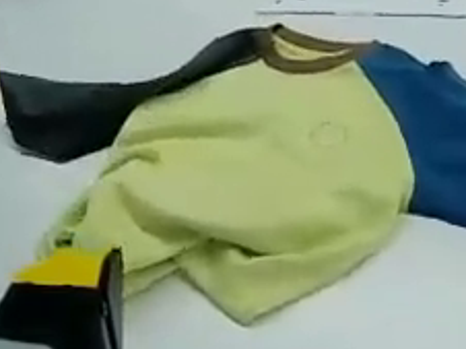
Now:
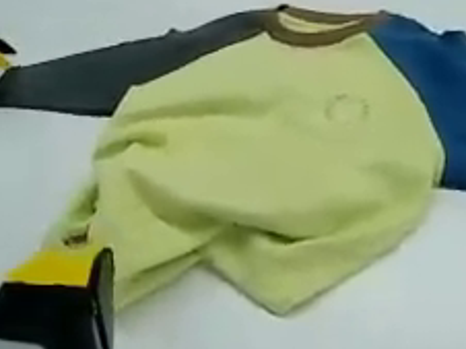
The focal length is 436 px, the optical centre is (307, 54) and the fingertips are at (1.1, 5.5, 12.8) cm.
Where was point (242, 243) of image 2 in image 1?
[215, 256]
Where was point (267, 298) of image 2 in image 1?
[232, 308]
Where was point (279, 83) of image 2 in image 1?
[269, 108]
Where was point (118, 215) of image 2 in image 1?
[103, 224]
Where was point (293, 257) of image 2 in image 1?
[261, 271]
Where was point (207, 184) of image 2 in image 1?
[191, 200]
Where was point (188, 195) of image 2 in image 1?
[173, 209]
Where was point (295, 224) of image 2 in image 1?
[268, 240]
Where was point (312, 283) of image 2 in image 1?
[275, 297]
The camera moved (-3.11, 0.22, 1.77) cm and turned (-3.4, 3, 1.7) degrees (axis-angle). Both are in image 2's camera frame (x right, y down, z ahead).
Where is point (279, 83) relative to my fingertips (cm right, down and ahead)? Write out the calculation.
Match in image 1: (269, 108)
Lens distortion: small
Corrected for the turn = (269, 108) rotated by (3.4, -3, -1.7) degrees = (247, 84)
Parallax in x = 247 - 279 = -32 px
Pixels from centre = 247 - 307 = -60 px
Depth = (focal length * move right - pixels from centre * move ahead) / parallax = (436 * (-3.11) - (-60) * 1.77) / (-32) = (-1355.96 - (-106.2)) / (-32) = -1249.76 / (-32) = 39.1 cm
Right of the camera = (x - centre x) * depth / focal length = (279 - 307) * 39.1 / 436 = -2.5 cm
Down from the camera = (y - centre y) * depth / focal length = (83 - 54) * 39.1 / 436 = 2.6 cm
Offset = (right, down, depth) - fingertips = (-2.5, 2.6, 39.1) - (1.1, 5.5, 12.8) = (-3.6, -2.9, 26.3) cm
Between the fingers? no
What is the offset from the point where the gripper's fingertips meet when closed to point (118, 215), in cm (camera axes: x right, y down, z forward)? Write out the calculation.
Match in image 1: (103, 224)
Lens distortion: too large to triangulate
Depth by eye: about 23.8 cm
Right of the camera: about -11.6 cm
Down from the camera: about 9.9 cm
Offset = (right, down, depth) - fingertips = (-11.6, 9.9, 23.8) - (1.1, 5.5, 12.8) = (-12.7, 4.4, 11.0) cm
Between the fingers? no
